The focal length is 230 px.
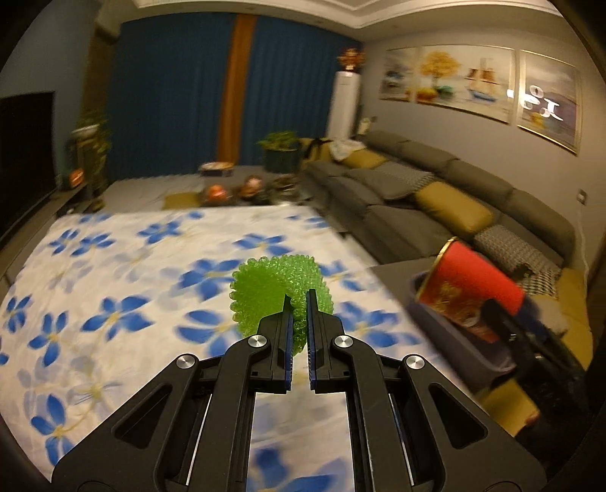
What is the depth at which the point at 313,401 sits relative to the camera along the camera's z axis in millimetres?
203

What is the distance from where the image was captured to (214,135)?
277.7 centimetres

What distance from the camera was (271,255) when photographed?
42.9 cm

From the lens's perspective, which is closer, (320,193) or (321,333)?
(321,333)

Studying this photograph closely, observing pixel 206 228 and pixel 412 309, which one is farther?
pixel 206 228

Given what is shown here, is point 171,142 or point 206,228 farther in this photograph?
point 171,142

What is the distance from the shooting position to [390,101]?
245.2cm

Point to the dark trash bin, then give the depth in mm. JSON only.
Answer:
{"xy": [455, 333], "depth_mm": 238}

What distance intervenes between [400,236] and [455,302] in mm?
1287

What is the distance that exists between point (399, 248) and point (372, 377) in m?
1.380

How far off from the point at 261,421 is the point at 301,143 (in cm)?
298.0

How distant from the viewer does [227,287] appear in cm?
33.7

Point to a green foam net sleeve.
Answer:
(265, 291)

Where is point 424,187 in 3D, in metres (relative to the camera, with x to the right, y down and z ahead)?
(1.036, -0.446, 1.699)

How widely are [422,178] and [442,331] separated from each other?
1.863 m

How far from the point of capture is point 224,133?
279.9 cm

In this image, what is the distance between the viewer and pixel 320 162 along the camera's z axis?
252.4cm

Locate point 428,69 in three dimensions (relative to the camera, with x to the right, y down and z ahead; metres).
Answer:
(1.433, -1.931, 1.743)

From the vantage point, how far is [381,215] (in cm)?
150.3
